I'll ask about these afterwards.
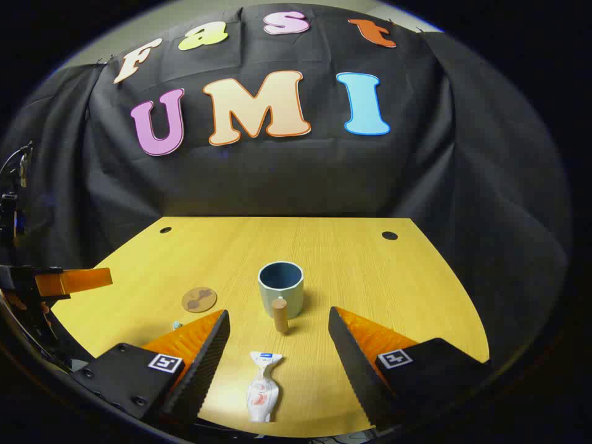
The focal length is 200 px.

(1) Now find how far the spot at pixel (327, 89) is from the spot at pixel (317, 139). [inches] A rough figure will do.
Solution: The actual distance between the spot at pixel (317, 139) and the spot at pixel (327, 89) is close to 9 in.
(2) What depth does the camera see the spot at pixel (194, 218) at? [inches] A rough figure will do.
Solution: Along the camera's viewing axis, the spot at pixel (194, 218) is 31 in out.
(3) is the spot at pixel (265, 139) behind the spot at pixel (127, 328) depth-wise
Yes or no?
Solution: yes
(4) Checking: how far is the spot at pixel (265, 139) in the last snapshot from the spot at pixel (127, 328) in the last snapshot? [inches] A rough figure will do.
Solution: The spot at pixel (127, 328) in the last snapshot lies at a distance from the spot at pixel (265, 139) in the last snapshot of about 30 in.
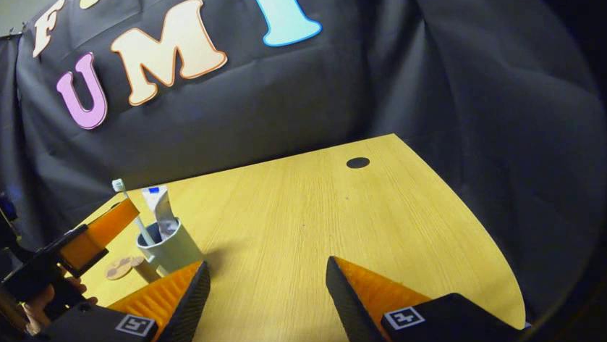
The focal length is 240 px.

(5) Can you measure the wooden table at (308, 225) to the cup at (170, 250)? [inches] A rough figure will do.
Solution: Taking depth into account, the wooden table at (308, 225) and the cup at (170, 250) are 9 in apart.
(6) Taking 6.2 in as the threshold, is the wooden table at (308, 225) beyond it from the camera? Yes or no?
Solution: yes
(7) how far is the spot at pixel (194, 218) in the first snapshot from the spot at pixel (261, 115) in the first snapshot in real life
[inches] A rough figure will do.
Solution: A string stretched from the spot at pixel (261, 115) in the first snapshot to the spot at pixel (194, 218) in the first snapshot would measure 22 in.
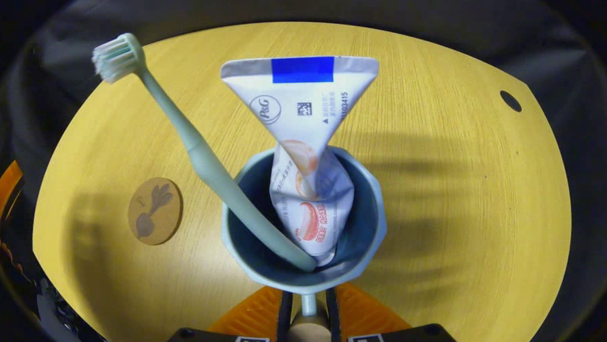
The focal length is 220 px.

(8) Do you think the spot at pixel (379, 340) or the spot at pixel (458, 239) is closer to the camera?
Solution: Checking the spot at pixel (379, 340) against the spot at pixel (458, 239), the one with less depth is the spot at pixel (379, 340).
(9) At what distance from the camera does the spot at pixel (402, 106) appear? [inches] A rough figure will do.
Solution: Judging by eye, the spot at pixel (402, 106) is 10 in from the camera.
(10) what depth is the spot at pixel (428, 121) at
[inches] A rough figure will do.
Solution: In camera coordinates, the spot at pixel (428, 121) has a depth of 9 in.
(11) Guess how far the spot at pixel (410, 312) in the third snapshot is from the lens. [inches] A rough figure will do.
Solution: Judging by eye, the spot at pixel (410, 312) in the third snapshot is 6 in from the camera.
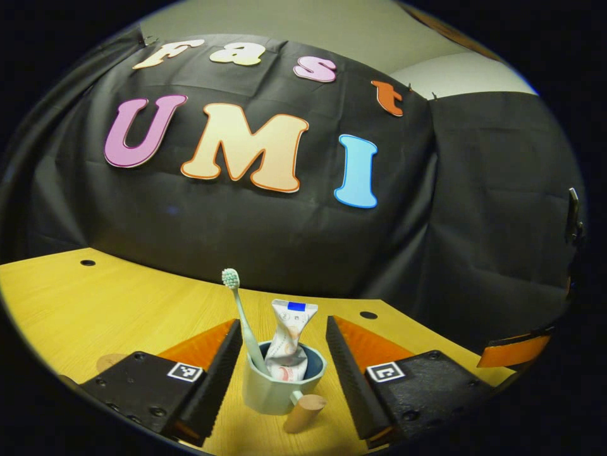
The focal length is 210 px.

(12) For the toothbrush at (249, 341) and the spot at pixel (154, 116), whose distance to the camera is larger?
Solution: Looking at the toothbrush at (249, 341) and the spot at pixel (154, 116), the one further back is the spot at pixel (154, 116).
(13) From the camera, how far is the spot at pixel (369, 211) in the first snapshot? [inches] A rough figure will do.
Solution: The distance between the lens and the spot at pixel (369, 211) in the first snapshot is 32 in.
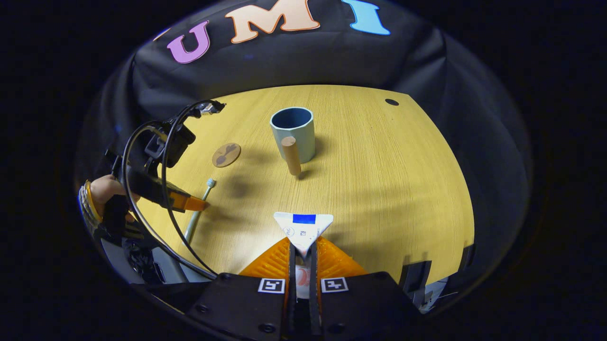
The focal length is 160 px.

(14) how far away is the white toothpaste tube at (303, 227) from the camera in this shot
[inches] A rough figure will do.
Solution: From the viewpoint of this photo, the white toothpaste tube at (303, 227) is 5 in away.
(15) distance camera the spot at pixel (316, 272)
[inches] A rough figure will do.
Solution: Relative to the camera, the spot at pixel (316, 272) sits at a depth of 3 in.
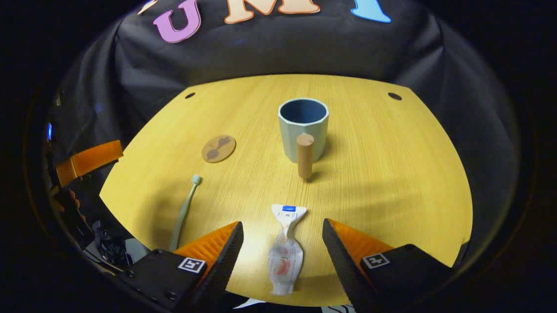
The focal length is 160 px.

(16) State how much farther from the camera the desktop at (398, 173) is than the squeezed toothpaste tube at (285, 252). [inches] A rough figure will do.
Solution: From the viewpoint, the desktop at (398, 173) is farther than the squeezed toothpaste tube at (285, 252) by approximately 2 in.
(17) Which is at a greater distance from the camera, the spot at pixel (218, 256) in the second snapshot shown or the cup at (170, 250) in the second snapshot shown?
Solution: Between the spot at pixel (218, 256) in the second snapshot shown and the cup at (170, 250) in the second snapshot shown, the more distant from the lens is the spot at pixel (218, 256) in the second snapshot shown.
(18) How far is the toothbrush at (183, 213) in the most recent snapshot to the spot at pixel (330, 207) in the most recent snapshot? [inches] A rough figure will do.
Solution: Between the toothbrush at (183, 213) in the most recent snapshot and the spot at pixel (330, 207) in the most recent snapshot, the distance is 9 in.
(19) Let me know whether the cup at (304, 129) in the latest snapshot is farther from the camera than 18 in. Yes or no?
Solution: no
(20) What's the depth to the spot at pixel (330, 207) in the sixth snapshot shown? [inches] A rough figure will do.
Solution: The photo places the spot at pixel (330, 207) in the sixth snapshot shown at a depth of 8 in.
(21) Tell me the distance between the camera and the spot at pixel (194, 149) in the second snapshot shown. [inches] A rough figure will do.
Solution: The spot at pixel (194, 149) in the second snapshot shown is at a depth of 27 in.
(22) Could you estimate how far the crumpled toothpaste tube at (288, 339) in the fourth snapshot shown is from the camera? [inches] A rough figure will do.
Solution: In camera coordinates, the crumpled toothpaste tube at (288, 339) in the fourth snapshot shown has a depth of 6 in.
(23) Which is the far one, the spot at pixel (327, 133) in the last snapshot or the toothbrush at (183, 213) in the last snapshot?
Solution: Of the spot at pixel (327, 133) in the last snapshot and the toothbrush at (183, 213) in the last snapshot, the one farther from the camera is the spot at pixel (327, 133) in the last snapshot.
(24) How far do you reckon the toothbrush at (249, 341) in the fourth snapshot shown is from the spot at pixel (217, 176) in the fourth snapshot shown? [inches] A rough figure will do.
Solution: The 3D distance between the toothbrush at (249, 341) in the fourth snapshot shown and the spot at pixel (217, 176) in the fourth snapshot shown comes to 21 in.
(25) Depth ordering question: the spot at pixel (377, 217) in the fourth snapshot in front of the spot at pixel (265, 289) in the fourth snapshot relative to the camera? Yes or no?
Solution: no
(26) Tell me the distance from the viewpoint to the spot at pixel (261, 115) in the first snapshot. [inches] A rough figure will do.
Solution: Judging by eye, the spot at pixel (261, 115) in the first snapshot is 24 in from the camera.
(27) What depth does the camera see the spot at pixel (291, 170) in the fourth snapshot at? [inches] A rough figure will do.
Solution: The distance between the lens and the spot at pixel (291, 170) in the fourth snapshot is 23 in.
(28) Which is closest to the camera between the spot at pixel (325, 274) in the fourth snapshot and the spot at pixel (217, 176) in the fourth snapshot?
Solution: Weighing the spot at pixel (325, 274) in the fourth snapshot against the spot at pixel (217, 176) in the fourth snapshot for camera distance, the nearer is the spot at pixel (217, 176) in the fourth snapshot.
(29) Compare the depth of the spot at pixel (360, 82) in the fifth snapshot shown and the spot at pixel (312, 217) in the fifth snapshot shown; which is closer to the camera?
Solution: When the spot at pixel (360, 82) in the fifth snapshot shown and the spot at pixel (312, 217) in the fifth snapshot shown are compared by distance to the camera, the closer is the spot at pixel (312, 217) in the fifth snapshot shown.
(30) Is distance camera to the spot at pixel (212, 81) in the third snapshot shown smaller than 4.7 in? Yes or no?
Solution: no
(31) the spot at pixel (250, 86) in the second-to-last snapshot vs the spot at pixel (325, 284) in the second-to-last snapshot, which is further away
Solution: Comparing the spot at pixel (325, 284) in the second-to-last snapshot and the spot at pixel (250, 86) in the second-to-last snapshot, the more distant object is the spot at pixel (250, 86) in the second-to-last snapshot.
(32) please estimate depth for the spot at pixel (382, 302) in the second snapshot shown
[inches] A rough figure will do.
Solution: Seen from the camera, the spot at pixel (382, 302) in the second snapshot shown lies at a depth of 4 in.
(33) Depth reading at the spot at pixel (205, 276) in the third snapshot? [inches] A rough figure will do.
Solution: The depth of the spot at pixel (205, 276) in the third snapshot is 7 in.
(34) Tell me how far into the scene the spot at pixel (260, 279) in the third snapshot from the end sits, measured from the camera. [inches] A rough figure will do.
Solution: From the lens, the spot at pixel (260, 279) in the third snapshot from the end is about 23 in away.
